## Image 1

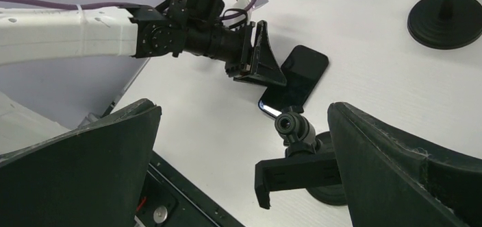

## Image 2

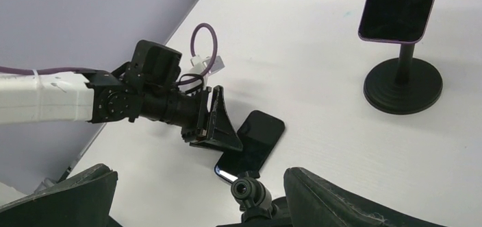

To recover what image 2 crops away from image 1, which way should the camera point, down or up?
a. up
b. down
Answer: b. down
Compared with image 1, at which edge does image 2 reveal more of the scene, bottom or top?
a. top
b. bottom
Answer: a. top
